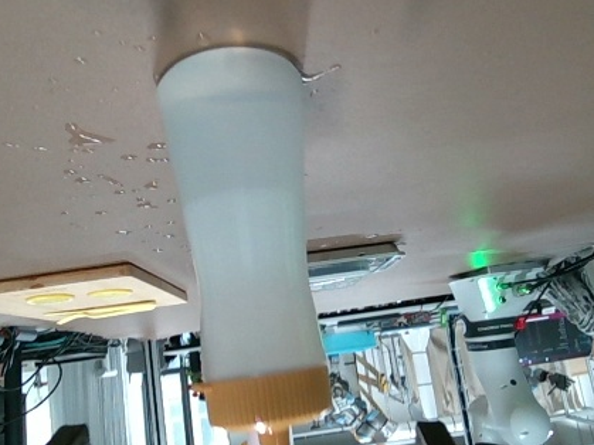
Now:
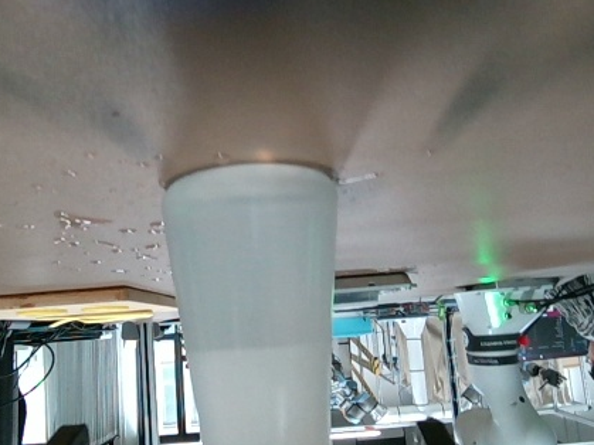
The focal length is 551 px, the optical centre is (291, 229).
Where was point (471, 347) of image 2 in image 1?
[469, 334]
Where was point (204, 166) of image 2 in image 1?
[190, 52]
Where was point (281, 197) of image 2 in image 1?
[253, 72]
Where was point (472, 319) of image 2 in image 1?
[468, 307]
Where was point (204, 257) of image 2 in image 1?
[193, 125]
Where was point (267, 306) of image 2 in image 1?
[246, 158]
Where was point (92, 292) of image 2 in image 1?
[97, 270]
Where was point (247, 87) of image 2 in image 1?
out of view
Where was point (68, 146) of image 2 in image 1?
[80, 20]
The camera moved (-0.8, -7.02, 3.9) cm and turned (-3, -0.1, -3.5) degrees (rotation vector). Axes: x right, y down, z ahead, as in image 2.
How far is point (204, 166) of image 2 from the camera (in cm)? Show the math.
Match in image 1: (190, 52)
Lens distortion: small
With the camera's turn undone = (190, 52) rotated by (3, 0.1, 3.5) degrees = (201, 14)
Parallax in y = 14 - 166 = -152 px
Pixels from centre = 14 - 229 = -215 px
Depth = (focal length · move down - pixels from centre · move ahead) / parallax = (551 · (-7.02) - (-215) · 3.9) / (-152) = (-3868.02 - (-838.5)) / (-152) = -3029.52 / (-152) = 19.9 cm
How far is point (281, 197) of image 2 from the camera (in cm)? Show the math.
Match in image 1: (253, 72)
Lens distortion: small
With the camera's turn undone = (253, 72) rotated by (3, 0.1, 3.5) degrees = (264, 38)
Parallax in y = 38 - 197 = -159 px
Pixels from centre = 38 - 229 = -191 px
Depth = (focal length · move down - pixels from centre · move ahead) / parallax = (551 · (-7.02) - (-191) · 3.9) / (-159) = (-3868.02 - (-744.9)) / (-159) = -3123.12 / (-159) = 19.6 cm
